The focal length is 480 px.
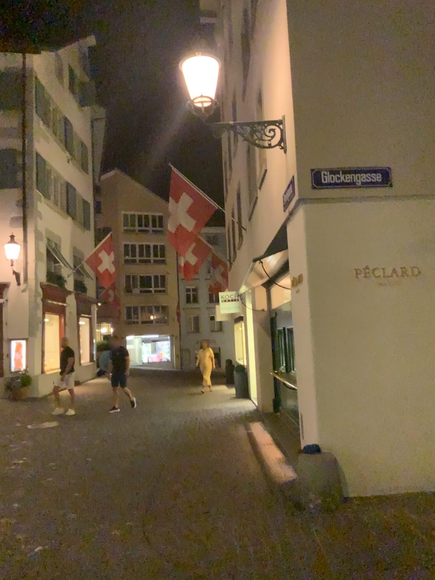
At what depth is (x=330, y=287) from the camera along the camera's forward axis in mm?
4957

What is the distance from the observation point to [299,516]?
13.7 feet

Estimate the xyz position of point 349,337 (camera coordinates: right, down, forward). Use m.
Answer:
(1.33, 0.54, 4.85)

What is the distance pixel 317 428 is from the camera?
4965 mm

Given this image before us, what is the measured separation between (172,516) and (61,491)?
1.27 metres

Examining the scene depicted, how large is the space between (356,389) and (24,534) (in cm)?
325

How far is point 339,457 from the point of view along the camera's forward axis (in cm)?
492

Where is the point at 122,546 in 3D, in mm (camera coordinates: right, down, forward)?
(-758, 2110, 3891)

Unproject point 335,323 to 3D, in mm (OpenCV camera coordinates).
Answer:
(1202, 408, 4895)

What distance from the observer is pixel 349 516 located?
4148mm

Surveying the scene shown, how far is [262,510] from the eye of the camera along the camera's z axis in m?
4.31

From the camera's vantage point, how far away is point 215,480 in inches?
196

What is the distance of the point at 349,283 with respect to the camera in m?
4.92

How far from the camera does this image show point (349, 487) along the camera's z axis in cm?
493
